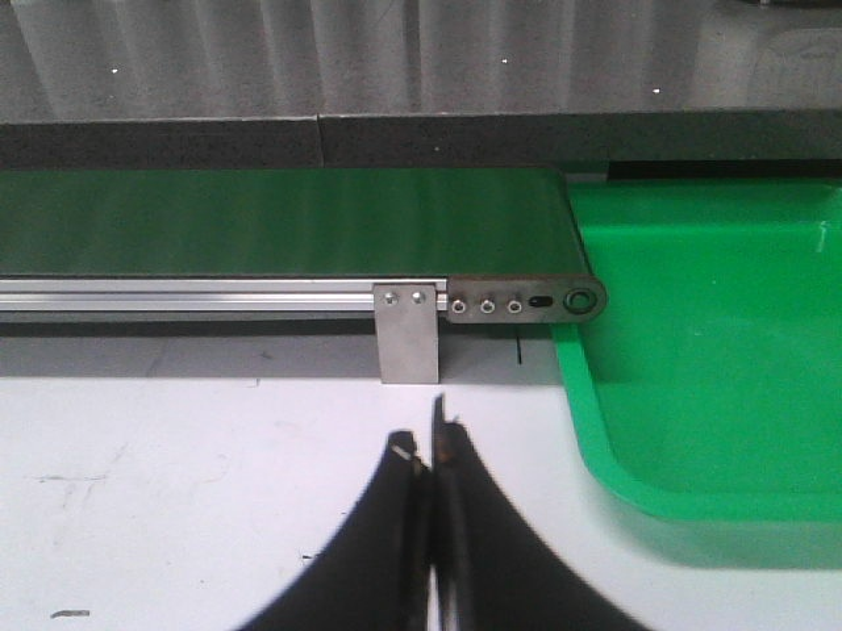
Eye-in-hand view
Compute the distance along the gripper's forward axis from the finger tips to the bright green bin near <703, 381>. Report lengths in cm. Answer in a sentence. Measured along the approach axis, the fingertips are short of the bright green bin near <703, 381> by 22.5 centimetres.
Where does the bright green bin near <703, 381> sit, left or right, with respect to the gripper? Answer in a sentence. To bring the tool in line with the bright green bin near <703, 381>, nudge it right.
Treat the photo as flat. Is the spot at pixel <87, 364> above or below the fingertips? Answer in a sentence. In the photo, the spot at pixel <87, 364> is above the fingertips.
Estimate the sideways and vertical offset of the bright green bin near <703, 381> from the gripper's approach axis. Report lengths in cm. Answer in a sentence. To line the gripper up with the bright green bin near <703, 381> in its own frame, it should move 15.4 centimetres to the right and 9.8 centimetres down.
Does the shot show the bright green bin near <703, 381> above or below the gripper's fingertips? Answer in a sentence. The bright green bin near <703, 381> appears above the gripper's fingertips in the shot.
